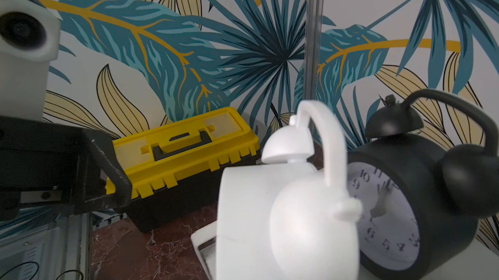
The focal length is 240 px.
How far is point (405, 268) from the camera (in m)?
0.143
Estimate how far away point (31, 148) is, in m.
0.169
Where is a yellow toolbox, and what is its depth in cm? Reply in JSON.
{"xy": [175, 159], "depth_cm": 52.1}
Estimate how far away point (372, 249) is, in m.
0.172
